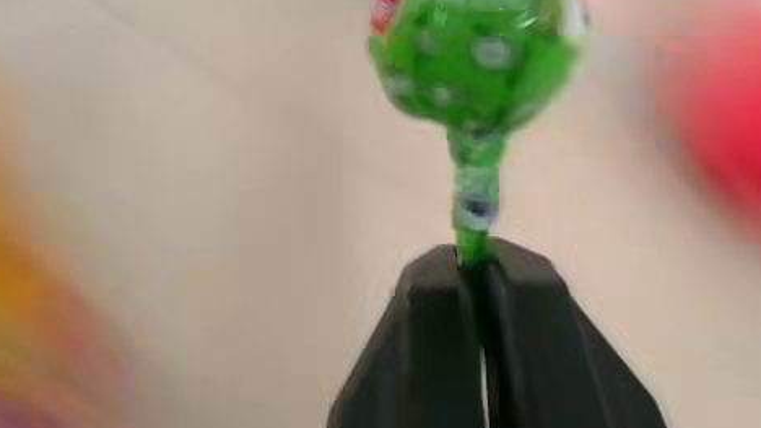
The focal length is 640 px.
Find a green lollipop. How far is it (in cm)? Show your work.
Location: (478, 31)
Endpoints: (372, 27), (537, 113)
Size in pixels = √((537 − 372)² + (113 − 27)²) = 186 px
Actual size ≈ 2.5 cm
Distance from the camera = focal length × actual size / size in pixels = 640 × 2.5 / 186 = 8.6 cm
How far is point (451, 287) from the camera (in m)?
0.077
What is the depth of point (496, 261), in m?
0.084
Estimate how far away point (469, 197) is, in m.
0.090
